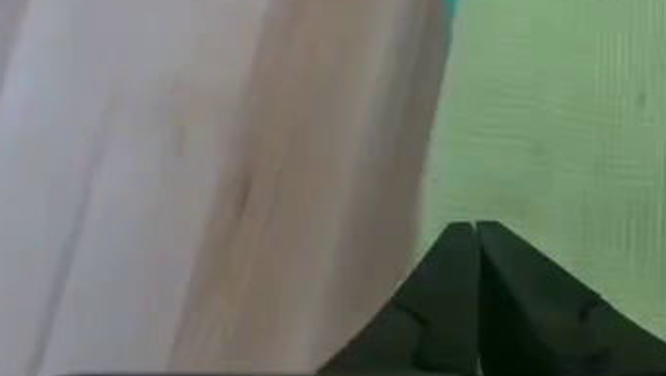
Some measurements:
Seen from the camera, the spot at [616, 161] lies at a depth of 126 millimetres.
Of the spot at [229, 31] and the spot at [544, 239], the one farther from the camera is the spot at [229, 31].
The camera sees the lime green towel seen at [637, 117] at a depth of 126 millimetres.
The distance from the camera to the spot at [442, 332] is 67 millimetres.
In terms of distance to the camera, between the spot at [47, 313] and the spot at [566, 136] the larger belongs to the spot at [47, 313].
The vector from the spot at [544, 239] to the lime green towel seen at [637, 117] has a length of 32 millimetres.
